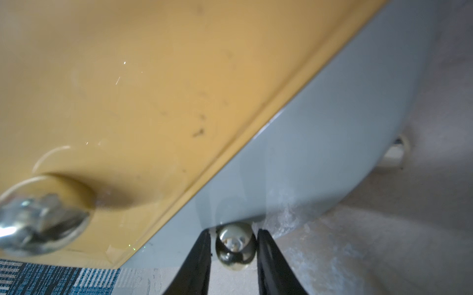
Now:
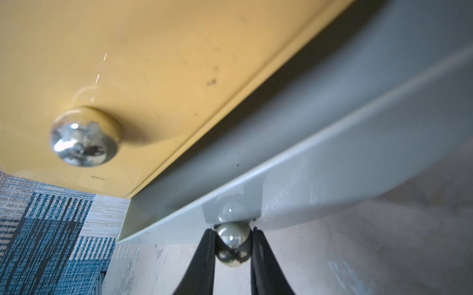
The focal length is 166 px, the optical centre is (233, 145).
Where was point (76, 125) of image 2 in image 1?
moved
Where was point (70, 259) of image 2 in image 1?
[75, 286]
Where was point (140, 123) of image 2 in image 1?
moved
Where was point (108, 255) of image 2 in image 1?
[111, 283]
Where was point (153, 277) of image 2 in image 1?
out of view
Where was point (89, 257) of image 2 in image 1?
[92, 285]
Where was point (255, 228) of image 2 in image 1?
on the gripper
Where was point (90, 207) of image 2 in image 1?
hidden
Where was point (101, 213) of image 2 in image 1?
hidden
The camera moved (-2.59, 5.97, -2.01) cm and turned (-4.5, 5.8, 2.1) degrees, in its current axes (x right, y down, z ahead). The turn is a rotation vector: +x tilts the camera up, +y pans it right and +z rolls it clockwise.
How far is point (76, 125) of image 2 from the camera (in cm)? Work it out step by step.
Match in image 1: it moved, so can't triangulate
Estimated depth ≈ 5.5 cm
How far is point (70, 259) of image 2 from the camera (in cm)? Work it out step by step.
Match in image 1: (75, 286)
Lens distortion: small, but non-square pixels can throw off triangulation
Estimated depth ≈ 54.0 cm
